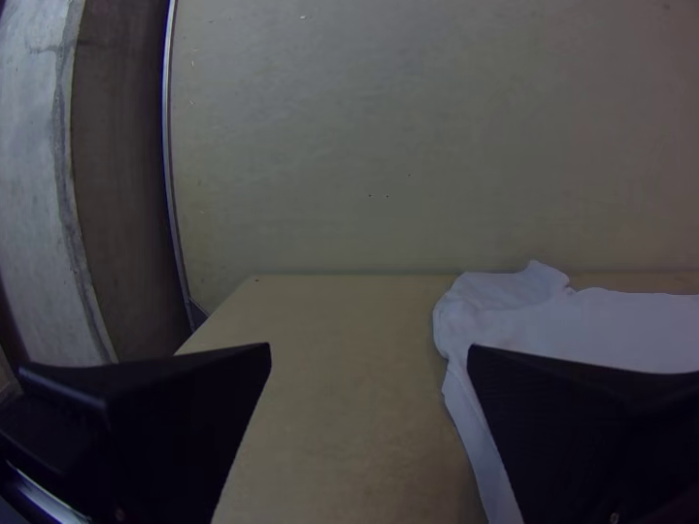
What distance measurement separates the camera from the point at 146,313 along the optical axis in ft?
1.882

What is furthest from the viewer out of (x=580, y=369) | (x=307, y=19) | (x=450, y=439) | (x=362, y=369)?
(x=307, y=19)

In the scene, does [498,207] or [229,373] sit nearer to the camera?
[229,373]

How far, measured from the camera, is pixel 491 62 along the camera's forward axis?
17.82 inches

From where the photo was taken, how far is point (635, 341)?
10.96 inches

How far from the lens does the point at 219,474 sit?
67 mm

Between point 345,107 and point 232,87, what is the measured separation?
0.677 ft

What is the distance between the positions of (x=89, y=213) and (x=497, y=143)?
0.691 metres

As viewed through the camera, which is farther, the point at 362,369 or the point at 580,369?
the point at 362,369

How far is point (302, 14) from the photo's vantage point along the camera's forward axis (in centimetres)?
45.3

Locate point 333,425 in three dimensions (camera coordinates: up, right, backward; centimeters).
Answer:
(-12.3, -1.3, -23.2)

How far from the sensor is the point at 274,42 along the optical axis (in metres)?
0.474

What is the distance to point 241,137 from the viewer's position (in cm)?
53.8

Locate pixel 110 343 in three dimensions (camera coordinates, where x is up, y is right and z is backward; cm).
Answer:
(-14.1, -42.6, -47.1)

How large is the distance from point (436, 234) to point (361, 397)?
0.367 m

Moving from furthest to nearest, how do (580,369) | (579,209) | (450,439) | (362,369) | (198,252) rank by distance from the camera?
1. (198,252)
2. (579,209)
3. (362,369)
4. (450,439)
5. (580,369)

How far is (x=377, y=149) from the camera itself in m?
0.526

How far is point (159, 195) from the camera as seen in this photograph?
0.583 meters

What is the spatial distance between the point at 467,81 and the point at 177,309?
71.7cm

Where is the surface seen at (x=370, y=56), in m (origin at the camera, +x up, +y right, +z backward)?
(0.335, 0.029, -0.473)

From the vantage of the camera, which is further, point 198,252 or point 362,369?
point 198,252

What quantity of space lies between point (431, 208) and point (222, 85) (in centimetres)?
42.9

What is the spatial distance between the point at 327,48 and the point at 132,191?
426mm
